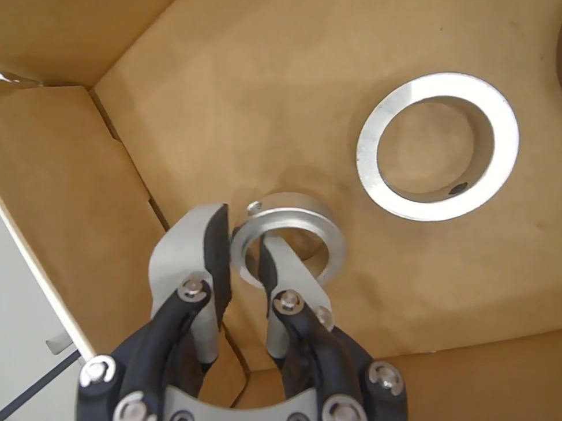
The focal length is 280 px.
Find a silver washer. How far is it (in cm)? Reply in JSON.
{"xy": [496, 151], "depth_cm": 8.5}
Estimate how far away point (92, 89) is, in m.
0.158
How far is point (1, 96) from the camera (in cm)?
12.2
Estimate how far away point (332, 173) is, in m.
0.121
